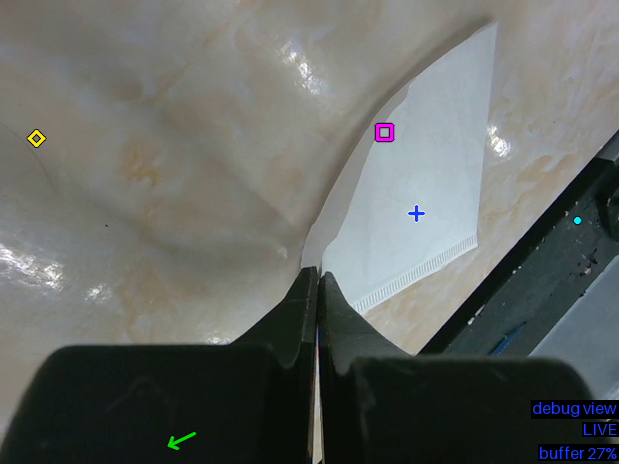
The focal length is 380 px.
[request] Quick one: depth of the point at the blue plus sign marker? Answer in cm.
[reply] 18.4 cm
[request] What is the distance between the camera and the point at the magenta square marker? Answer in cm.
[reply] 15.4 cm
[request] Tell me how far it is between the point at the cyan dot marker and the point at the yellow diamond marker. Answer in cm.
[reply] 31.8 cm
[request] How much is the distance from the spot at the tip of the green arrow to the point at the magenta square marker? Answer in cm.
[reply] 14.3 cm
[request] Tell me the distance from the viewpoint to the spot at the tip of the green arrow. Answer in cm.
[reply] 2.9 cm
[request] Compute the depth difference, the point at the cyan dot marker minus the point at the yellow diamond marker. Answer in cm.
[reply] 17.4 cm
